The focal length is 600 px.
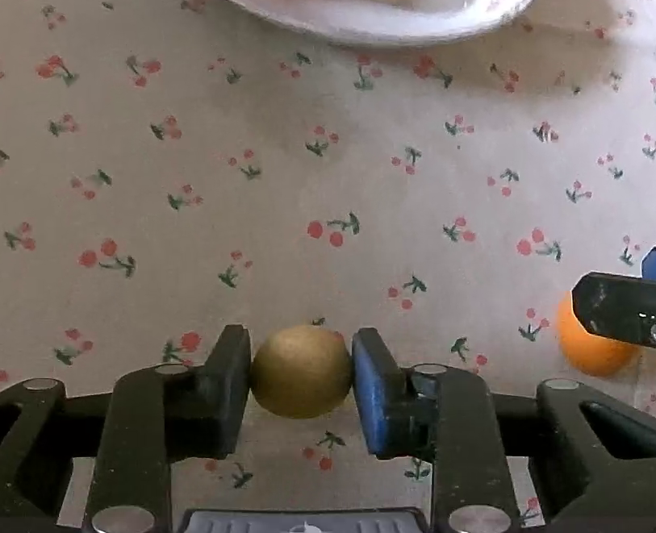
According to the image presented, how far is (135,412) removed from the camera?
0.293 ft

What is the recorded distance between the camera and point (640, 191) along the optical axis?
0.248 metres

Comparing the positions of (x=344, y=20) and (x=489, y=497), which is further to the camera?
(x=344, y=20)

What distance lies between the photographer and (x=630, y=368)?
21.1 cm

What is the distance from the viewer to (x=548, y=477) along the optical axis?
8.8 cm

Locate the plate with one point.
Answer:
[477, 14]

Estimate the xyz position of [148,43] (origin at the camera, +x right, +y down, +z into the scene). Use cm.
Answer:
(-7.6, -9.4, 23.6)

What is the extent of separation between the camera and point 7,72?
0.717 feet

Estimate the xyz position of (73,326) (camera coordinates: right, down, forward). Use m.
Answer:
(-0.084, 0.021, 0.187)

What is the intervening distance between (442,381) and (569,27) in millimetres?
253

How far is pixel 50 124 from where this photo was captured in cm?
21.3

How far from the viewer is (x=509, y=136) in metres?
0.247

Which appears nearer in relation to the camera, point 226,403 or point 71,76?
point 226,403

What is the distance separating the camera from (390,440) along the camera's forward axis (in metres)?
0.106

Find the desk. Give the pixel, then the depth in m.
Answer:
(146, 160), 0.215 m

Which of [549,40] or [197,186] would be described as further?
[549,40]

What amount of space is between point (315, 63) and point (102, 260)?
4.79 inches

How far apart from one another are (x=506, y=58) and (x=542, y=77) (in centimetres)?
2.0

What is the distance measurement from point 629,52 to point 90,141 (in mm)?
273
